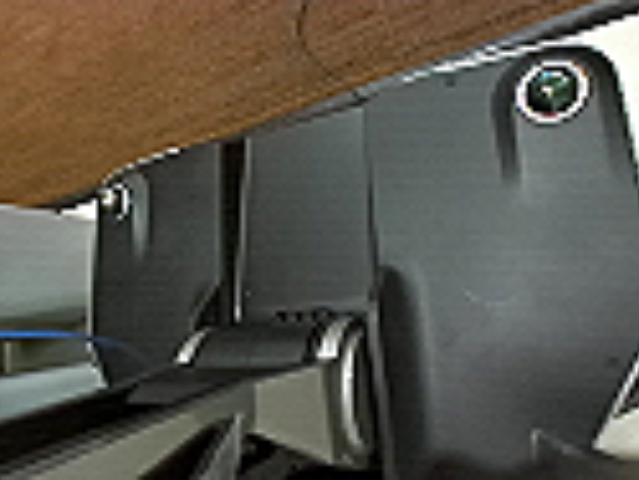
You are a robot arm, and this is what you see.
(1) depth of the surface at [299, 360]
[cm] No need to be exact. Format: JSON
Solution: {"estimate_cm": 37}
(2) depth of the surface at [130, 247]
[cm] No need to be exact. Format: JSON
Solution: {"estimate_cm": 61}
(3) depth of the surface at [278, 385]
[cm] No need to be exact. Format: JSON
Solution: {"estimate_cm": 31}
(4) depth of the surface at [375, 48]
[cm] No need to be exact. Format: JSON
Solution: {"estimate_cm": 73}
(5) depth of the surface at [585, 421]
[cm] No need to be exact. Format: JSON
Solution: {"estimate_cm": 36}
(6) depth of the surface at [559, 114]
[cm] No need to be exact. Format: JSON
Solution: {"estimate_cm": 39}
(7) Say how far the surface at [559, 114] is from the surface at [278, 385]. [cm] No need to be exact. Format: JSON
Solution: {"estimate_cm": 32}
